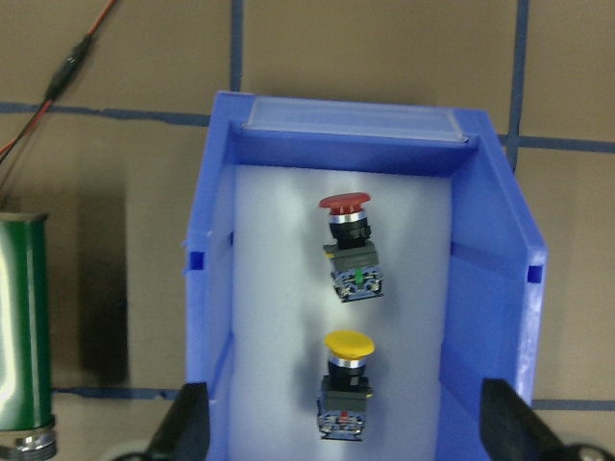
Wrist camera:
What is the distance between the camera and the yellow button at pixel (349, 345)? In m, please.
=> about 0.341 m
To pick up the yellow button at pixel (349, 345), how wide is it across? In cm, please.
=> about 3.7 cm
